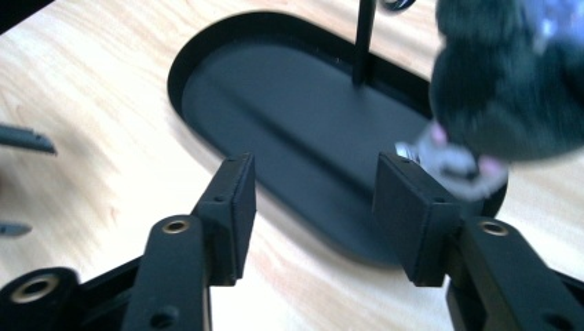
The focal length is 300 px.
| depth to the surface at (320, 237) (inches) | 8.8 |
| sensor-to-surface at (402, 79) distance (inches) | 10.2 |
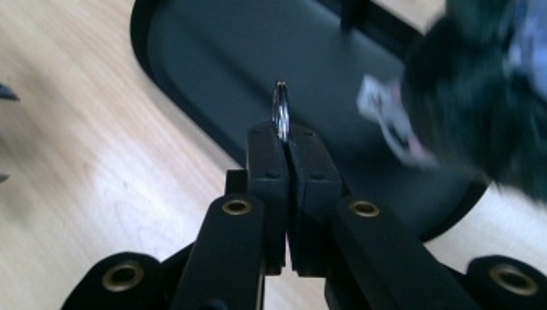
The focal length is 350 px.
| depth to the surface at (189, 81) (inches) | 11.4 |
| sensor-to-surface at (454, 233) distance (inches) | 9.7 |
